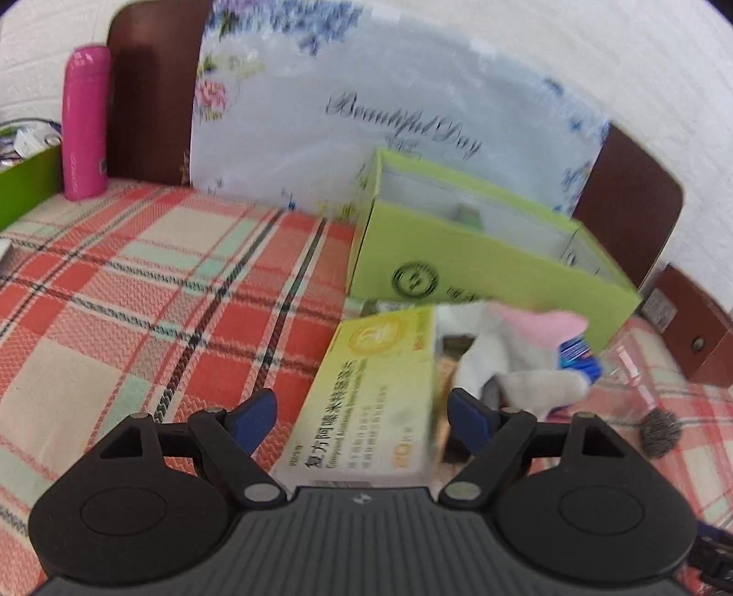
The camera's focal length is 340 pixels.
camera-to-open green box at 486,266 distance (cm)	24.4
camera-to-floral board at 367,101 distance (cm)	30.9
spatial distance the blue tin at 580,355 to the floral board at 367,101 (cm)	31.2
